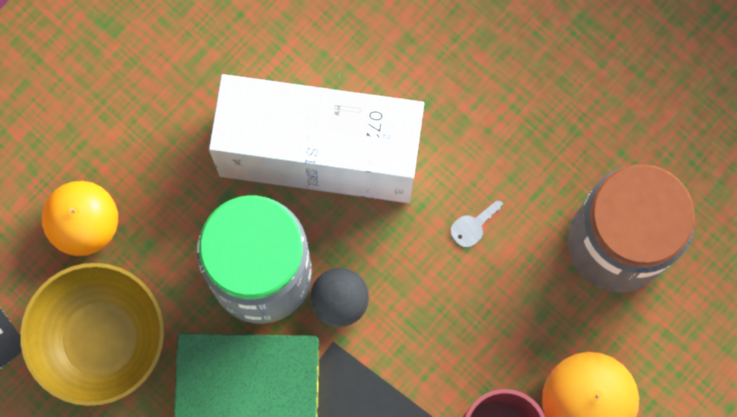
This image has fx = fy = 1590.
- What's the distance from my viewpoint to the key at column 472, row 227?
- Looks like 4.4 feet.
- How far into the scene is the jar at column 255, row 259, counting from the camera?
- Looks like 3.9 feet.
- How far from the camera would you say point column 395, row 149 is?
- 4.1 feet.
- Could you estimate how far point column 479, row 211 is from the camera?
- Roughly 4.4 feet from the viewpoint.
- Estimate the camera's range to point column 202, row 367.
- About 4.2 feet.
- So how far is the bowl at column 92, row 334 from the box at column 315, row 138?
- approx 0.8 feet
- Would the bowl at column 92, row 334 be more than 9.6 feet from the camera in this shot? (yes/no)
- No
- I'm wondering how far the jar at column 255, row 259 is from the key at column 472, row 227.
- It's about 0.7 feet.
